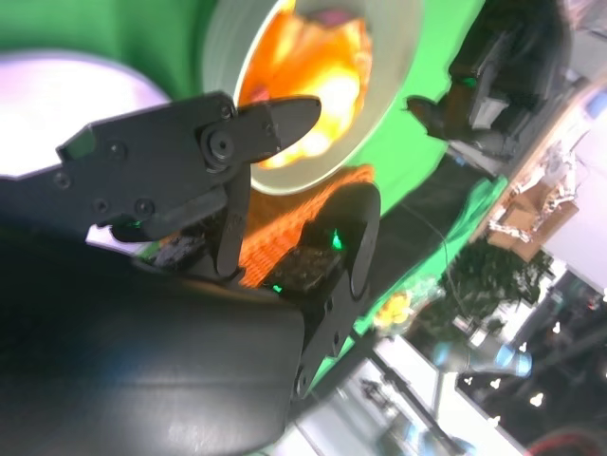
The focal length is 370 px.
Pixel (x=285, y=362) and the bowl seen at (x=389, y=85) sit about 33 cm from each other.
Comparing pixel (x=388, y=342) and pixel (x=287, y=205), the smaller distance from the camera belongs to pixel (x=287, y=205).
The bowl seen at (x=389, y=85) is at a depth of 36 cm.
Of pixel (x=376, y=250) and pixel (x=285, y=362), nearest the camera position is pixel (x=285, y=362).
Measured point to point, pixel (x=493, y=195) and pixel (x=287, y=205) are 114 cm apart.
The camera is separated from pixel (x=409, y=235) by 115 cm.
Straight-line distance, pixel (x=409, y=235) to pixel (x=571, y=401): 493 cm.
